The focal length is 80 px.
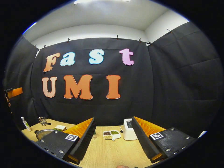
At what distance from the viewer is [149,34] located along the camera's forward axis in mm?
1083

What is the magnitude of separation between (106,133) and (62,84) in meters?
0.741

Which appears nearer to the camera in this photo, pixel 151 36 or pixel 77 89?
pixel 77 89

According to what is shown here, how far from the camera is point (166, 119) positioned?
564mm

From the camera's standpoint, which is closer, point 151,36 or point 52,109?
point 52,109

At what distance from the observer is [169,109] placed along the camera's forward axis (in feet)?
1.889

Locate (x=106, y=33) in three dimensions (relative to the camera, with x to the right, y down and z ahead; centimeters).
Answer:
(-10.1, -105.3, 107.1)

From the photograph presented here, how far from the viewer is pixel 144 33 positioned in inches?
48.29

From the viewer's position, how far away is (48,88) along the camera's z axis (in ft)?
2.223

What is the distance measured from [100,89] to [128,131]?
1.804 feet

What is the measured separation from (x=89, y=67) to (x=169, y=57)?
959 millimetres

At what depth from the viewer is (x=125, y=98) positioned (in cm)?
82.4

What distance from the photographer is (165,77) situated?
0.698 meters

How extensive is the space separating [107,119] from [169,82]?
85.4 cm

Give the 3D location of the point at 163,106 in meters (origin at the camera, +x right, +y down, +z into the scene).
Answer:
(0.588, 0.280, 0.666)

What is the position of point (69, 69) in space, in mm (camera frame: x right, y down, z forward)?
(-491, -198, 754)

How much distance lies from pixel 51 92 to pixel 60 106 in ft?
0.706

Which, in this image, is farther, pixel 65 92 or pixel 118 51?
pixel 118 51

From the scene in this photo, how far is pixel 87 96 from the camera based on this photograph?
0.758 metres

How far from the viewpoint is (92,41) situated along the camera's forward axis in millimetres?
867

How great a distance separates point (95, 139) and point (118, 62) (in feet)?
3.101
